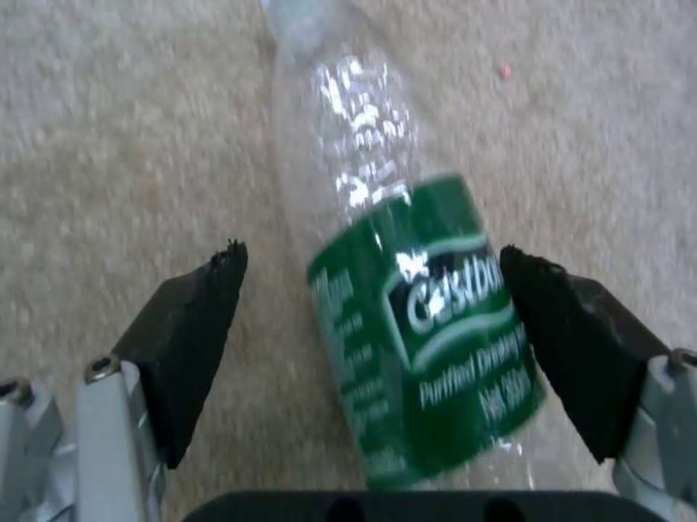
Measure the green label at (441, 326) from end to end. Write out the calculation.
Physical size ≈ 5.7 cm
Endpoints: (331, 362), (512, 303)
Size in the image = √((512 - 331)² + (362 - 303)²) = 190 px
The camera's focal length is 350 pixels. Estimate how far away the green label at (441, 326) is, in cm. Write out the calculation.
Distance = focal length · physical size / size in the image = 350 · 5.7 / 190 = 10.5 cm
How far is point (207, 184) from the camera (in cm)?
14.0
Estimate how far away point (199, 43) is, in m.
0.151
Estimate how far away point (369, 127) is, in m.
0.118
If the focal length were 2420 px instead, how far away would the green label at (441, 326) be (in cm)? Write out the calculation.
Distance = focal length · physical size / size in the image = 2420 · 5.7 / 190 = 72.6 cm
